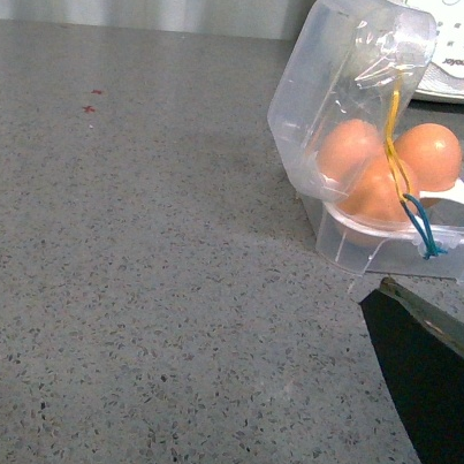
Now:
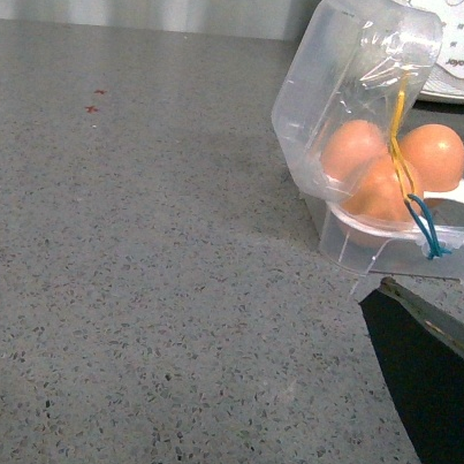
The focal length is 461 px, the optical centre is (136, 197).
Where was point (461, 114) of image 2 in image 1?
[458, 113]
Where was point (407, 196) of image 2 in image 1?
[402, 195]
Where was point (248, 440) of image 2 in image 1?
[243, 441]
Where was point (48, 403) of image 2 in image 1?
[44, 405]
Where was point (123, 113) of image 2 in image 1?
[120, 113]
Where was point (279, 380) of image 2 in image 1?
[275, 380]
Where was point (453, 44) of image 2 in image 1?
[449, 43]
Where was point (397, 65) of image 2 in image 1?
[392, 64]
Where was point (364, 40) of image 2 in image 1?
[358, 40]
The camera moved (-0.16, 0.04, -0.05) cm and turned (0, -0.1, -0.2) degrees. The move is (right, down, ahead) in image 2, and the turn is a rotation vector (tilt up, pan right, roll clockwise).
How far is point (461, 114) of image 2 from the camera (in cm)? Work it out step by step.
In image 1: (458, 113)
Lens distortion: small
Without the rotation = (458, 113) rotated by (0, 0.1, 0.2) degrees = (459, 114)
Disparity in x = 459 − 461 = -2 px, too small to triangulate
Depth by eye ≈ 48.5 cm
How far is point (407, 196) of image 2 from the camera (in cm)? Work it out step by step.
In image 1: (402, 195)
Lens distortion: small
Without the rotation = (402, 195) rotated by (0, 0.1, 0.2) degrees = (403, 196)
Disparity in x = 403 − 407 = -4 px, too small to triangulate
Depth by eye ≈ 24.0 cm
